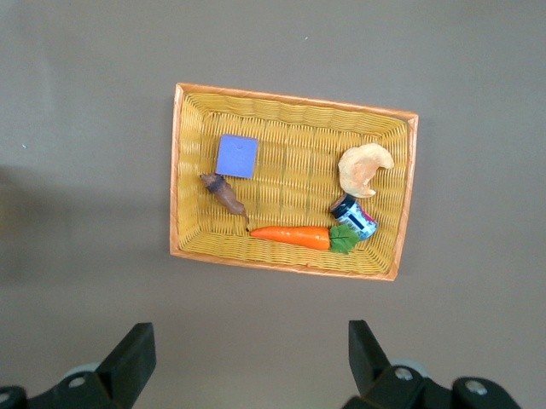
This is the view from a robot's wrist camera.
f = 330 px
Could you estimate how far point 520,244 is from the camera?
24.2 in from the camera.
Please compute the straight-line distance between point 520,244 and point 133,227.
I'd say 28.4 in.
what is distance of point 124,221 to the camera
About 23.7 in.
